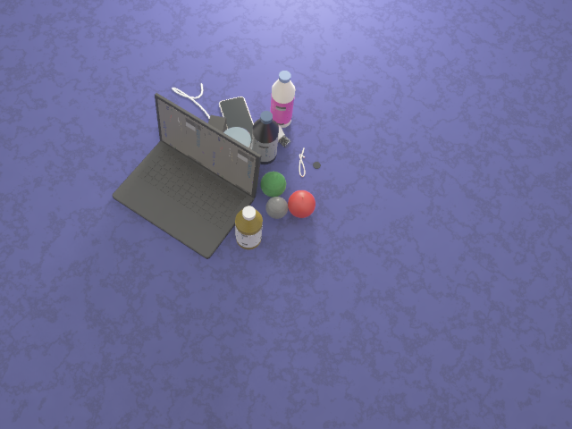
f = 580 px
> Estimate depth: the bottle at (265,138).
About 4.7 ft from the camera.
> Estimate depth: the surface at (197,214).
About 4.8 ft from the camera.
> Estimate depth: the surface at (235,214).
About 4.9 ft from the camera.
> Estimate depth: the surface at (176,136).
About 4.9 ft from the camera.
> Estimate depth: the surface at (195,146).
About 4.8 ft from the camera.
